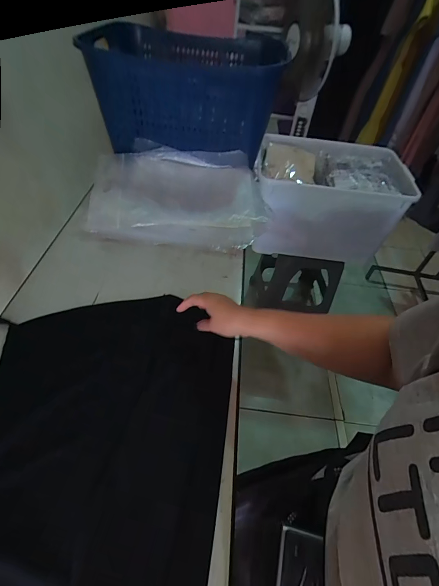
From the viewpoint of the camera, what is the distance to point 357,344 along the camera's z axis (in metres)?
0.41

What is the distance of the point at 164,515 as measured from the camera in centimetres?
42.7

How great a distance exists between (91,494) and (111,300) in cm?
33.4

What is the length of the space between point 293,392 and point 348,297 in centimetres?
67.8

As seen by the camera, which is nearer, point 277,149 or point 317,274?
point 277,149

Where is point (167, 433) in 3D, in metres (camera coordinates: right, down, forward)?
(-0.077, 0.206, 0.454)

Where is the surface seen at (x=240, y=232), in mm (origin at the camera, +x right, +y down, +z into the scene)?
(51, -148, 756)

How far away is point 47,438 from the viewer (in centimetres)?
43.3

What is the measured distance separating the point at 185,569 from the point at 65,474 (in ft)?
0.66

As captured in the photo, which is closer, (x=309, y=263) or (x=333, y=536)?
(x=333, y=536)

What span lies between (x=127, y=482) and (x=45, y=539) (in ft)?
0.36

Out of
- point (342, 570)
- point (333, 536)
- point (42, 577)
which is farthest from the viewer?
point (42, 577)

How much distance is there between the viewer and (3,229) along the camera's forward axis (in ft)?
4.24

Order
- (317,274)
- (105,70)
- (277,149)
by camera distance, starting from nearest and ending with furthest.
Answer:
(105,70) → (277,149) → (317,274)

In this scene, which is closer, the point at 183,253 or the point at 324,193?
the point at 183,253

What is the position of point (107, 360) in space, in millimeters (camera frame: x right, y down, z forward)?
(-179, 108, 496)

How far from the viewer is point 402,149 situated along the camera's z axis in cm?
209.8

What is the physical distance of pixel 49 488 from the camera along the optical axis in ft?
1.36

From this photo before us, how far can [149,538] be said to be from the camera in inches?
16.25

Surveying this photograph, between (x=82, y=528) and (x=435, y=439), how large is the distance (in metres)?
0.43

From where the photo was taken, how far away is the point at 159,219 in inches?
29.30

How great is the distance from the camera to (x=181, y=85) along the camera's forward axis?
0.77m

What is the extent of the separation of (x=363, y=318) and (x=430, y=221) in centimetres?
127.4
